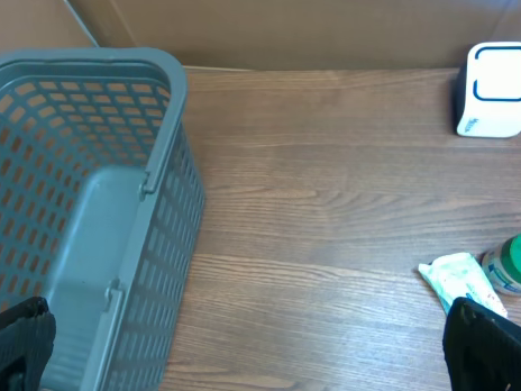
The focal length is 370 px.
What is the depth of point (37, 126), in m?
0.540
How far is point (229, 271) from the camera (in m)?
0.575
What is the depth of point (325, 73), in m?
0.697
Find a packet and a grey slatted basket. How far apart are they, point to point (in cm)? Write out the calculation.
Packet: pixel (456, 278), depth ≈ 48.2 cm
Grey slatted basket: pixel (48, 209), depth ≈ 58.9 cm
Gap across the image ≈ 60.2 cm
Depth gap = 58.9 − 48.2 = 10.7 cm
Distance = √(gap across the image² + depth gap²) = √(60.2² + 10.7²) = 61.1 cm
